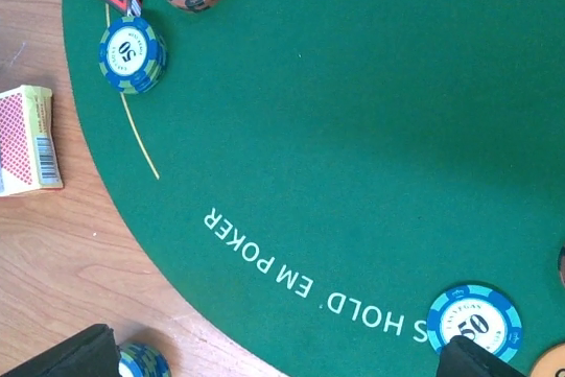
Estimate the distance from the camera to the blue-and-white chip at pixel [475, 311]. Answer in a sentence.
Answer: I'd estimate 18.4 centimeters.
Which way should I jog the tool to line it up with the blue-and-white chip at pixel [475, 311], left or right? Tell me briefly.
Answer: The blue-and-white chip at pixel [475, 311]? right.
